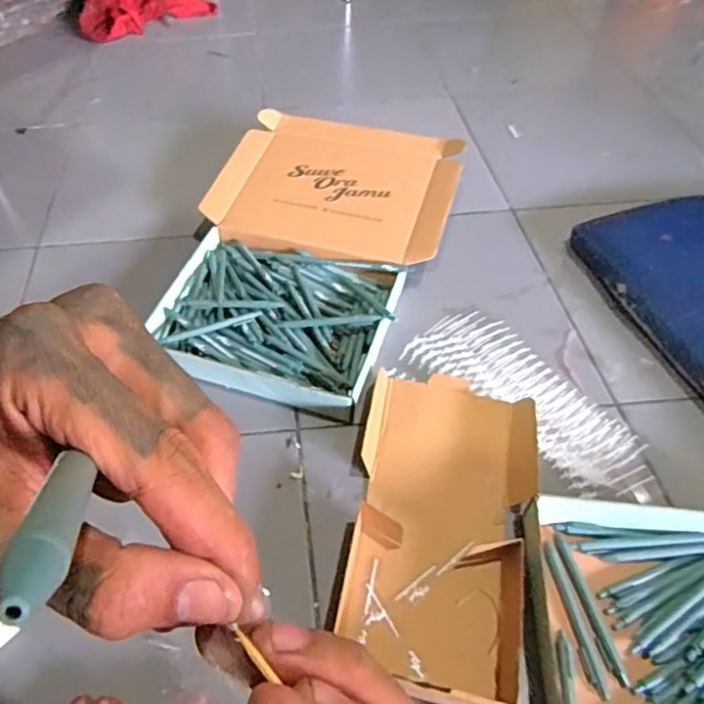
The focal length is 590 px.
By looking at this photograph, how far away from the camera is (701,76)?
4.295 ft

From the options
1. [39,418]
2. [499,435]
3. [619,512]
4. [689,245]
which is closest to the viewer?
[39,418]

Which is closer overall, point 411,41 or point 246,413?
point 246,413

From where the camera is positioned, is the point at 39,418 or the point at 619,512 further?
the point at 619,512

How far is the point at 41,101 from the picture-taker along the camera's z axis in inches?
48.13

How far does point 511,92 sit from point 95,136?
862 mm

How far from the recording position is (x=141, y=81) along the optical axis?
127.3 centimetres

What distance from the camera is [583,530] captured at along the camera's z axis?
25.97 inches

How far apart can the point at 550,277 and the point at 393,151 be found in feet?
1.055

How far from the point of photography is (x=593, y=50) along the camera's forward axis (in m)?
1.414

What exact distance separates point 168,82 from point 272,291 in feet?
2.457

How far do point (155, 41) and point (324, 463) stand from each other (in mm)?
1204

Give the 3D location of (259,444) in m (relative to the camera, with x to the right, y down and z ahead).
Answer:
(-0.117, 0.114, 0.723)

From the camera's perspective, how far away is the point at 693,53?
4.500ft

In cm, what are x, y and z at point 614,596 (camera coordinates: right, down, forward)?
(25.3, 24.0, 62.2)

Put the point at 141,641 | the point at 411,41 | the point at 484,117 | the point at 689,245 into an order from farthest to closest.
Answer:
the point at 411,41 > the point at 484,117 > the point at 689,245 > the point at 141,641

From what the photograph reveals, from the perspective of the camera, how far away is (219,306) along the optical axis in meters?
0.811

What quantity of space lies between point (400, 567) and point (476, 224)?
58.4cm

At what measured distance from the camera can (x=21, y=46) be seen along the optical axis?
1342 millimetres

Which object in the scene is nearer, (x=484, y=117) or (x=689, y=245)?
(x=689, y=245)

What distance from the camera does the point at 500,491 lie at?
693 mm

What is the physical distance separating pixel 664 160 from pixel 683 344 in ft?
1.519

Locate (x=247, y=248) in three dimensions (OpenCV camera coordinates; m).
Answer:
(-0.162, -0.158, 0.886)
